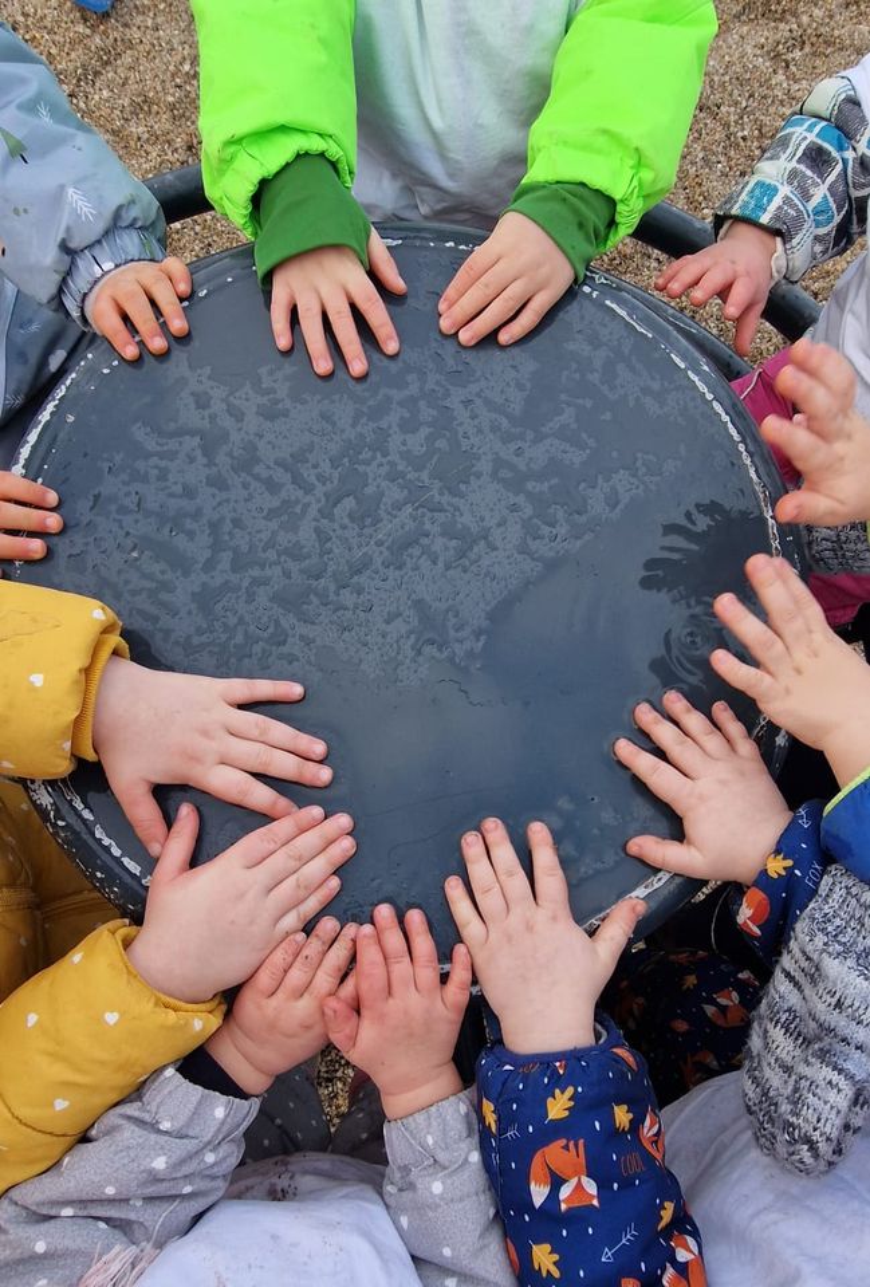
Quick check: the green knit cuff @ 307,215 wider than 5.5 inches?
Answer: nope
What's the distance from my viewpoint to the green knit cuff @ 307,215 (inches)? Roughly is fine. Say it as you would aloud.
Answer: thirty inches
